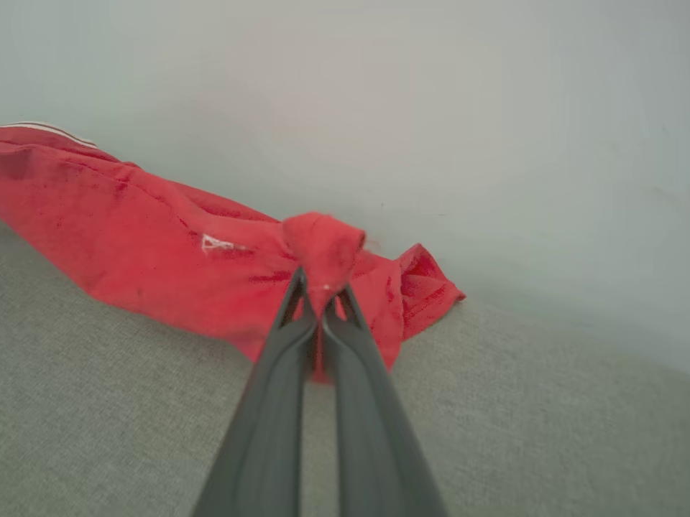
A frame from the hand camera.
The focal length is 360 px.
distance camera the spot at pixel (x=56, y=104)
(Unit: cm) Return JSON.
=> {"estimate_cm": 49.9}
What distance is there between the spot at pixel (x=56, y=104) and the spot at pixel (x=3, y=345) (cm)? Return JSON.
=> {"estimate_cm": 48.8}
Give an estimate of the distance between the spot at pixel (x=489, y=424) and the spot at pixel (x=346, y=85). (Unit: cm) Return JSON.
=> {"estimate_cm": 31.2}
What distance is the spot at pixel (x=3, y=345) from the camera at (cm)? Return JSON.
=> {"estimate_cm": 19.6}
Report the depth value at the spot at pixel (x=346, y=85). (Unit: cm) Return JSON.
=> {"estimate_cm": 34.4}
How far away from the viewer does the spot at pixel (x=562, y=397) sit (cm)? Return JSON.
=> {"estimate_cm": 24.1}
